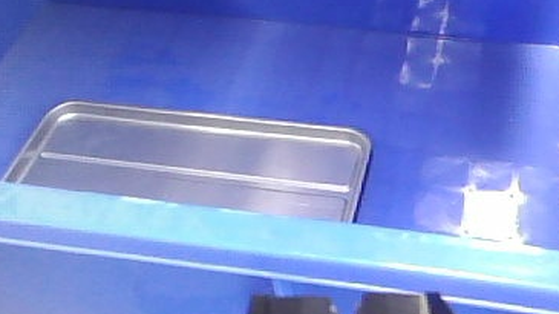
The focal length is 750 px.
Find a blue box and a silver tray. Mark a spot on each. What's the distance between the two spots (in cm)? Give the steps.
Blue box: at (305, 250), depth ≈ 25.3 cm
Silver tray: at (192, 160), depth ≈ 51.1 cm
Difference in the image plane ≈ 9.0 cm
Depth difference = 51.1 − 25.3 = 25.8 cm
Straight-line distance = √(difference in the image plane² + depth difference²) = √(9.0² + 25.8²) = 27.3 cm
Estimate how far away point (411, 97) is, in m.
0.54
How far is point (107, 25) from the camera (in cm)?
62.0
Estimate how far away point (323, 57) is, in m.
0.58
